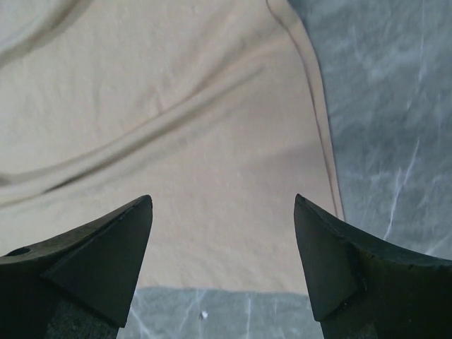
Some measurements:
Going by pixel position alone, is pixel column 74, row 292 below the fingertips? Yes
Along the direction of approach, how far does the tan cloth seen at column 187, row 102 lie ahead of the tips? ~3.9 inches
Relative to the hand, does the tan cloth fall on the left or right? Left
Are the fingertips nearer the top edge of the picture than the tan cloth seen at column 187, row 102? No
